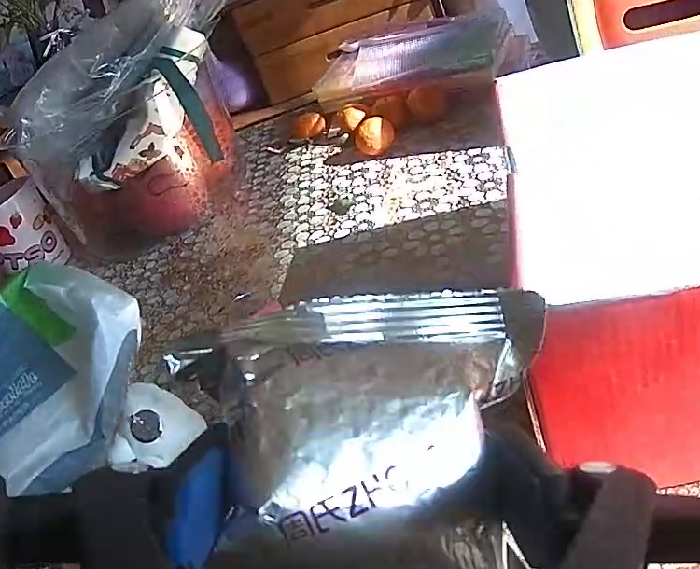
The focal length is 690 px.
**Question:** How far does the camera sit from the point at (358, 202)? Give it in centimetres. Tell me briefly.
**Answer:** The point at (358, 202) sits 54.6 centimeters from the camera.

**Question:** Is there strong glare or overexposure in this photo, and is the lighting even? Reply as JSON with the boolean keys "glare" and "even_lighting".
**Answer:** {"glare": true, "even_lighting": false}

**Question:** Is the silver foil packet @ (364, 432) less than 6 centimeters out from the lens? Yes or no?
**Answer:** No

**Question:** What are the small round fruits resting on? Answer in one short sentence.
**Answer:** They are resting on a table surface with a pebble-like pattern.

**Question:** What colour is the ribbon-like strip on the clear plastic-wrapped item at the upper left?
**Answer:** Dark green

